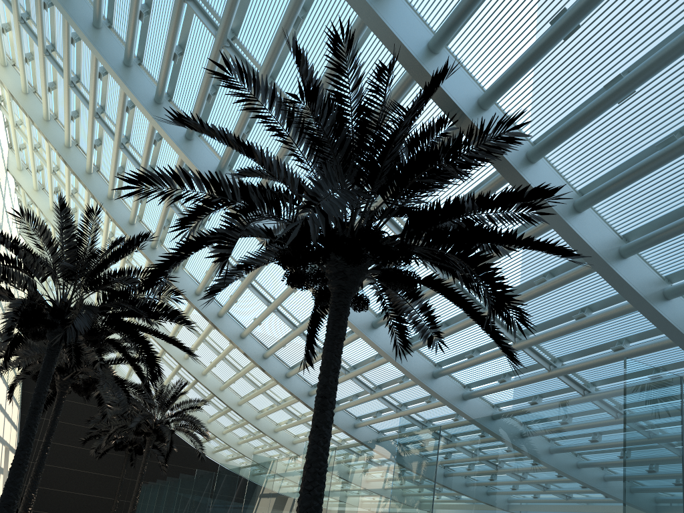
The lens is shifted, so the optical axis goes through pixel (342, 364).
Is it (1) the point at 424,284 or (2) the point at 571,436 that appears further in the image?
(1) the point at 424,284

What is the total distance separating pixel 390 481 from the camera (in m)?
7.10

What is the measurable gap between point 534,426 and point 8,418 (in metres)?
27.0

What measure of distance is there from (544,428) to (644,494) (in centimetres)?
144

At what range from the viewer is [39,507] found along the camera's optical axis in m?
31.5

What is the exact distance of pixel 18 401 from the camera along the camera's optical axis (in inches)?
1210

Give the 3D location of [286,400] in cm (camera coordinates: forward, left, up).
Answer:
(2184, 209, -133)

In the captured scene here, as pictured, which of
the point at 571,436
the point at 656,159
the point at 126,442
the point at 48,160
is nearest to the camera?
the point at 571,436

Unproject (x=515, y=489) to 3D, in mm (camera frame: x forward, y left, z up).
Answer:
(5050, -1503, -1085)

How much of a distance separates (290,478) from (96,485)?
26332 millimetres

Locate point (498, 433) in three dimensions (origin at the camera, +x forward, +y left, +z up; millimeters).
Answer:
(5450, -1466, -639)

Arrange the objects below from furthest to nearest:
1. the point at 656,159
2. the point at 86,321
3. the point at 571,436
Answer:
the point at 86,321 → the point at 656,159 → the point at 571,436

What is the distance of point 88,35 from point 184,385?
14.1 meters

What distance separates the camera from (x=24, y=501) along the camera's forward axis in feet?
49.2

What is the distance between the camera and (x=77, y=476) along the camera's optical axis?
32.6 m

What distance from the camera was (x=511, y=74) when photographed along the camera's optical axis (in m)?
7.11

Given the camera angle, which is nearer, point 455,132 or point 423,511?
point 423,511

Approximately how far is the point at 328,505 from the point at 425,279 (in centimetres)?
365

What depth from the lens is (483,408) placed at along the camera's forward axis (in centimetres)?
1424

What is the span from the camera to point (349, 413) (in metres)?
19.6

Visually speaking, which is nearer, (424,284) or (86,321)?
(424,284)

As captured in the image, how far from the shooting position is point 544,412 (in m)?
4.96

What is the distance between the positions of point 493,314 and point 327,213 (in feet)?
6.27
